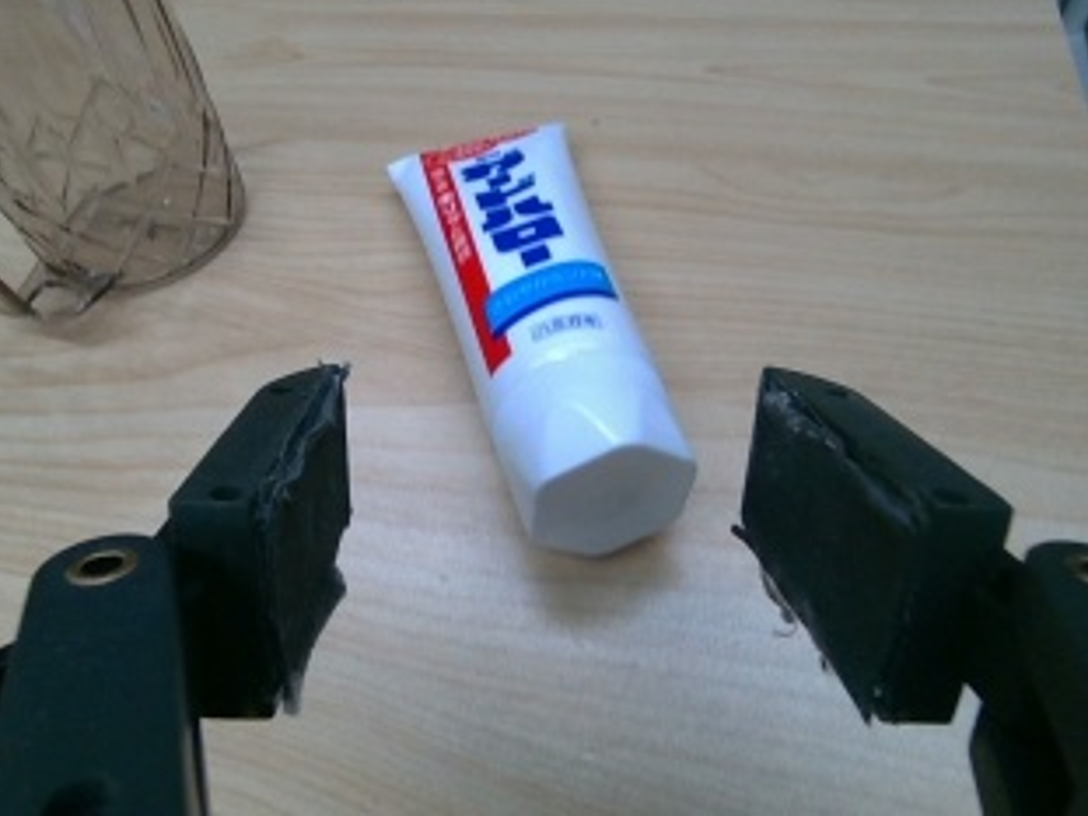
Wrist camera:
**If the white toothpaste tube tows the mug behind it, which way is the pair heading in the image, left or right?**
Right.

**If you scatter-plot the objects' pixel coordinates on matplotlib's default y-up axes without inverting them, which of the mug or the white toothpaste tube is plotted lower?**
The mug.

**If the photo were rotated a quarter turn clockwise, would the mug end up nearer the top or bottom?**
Top.

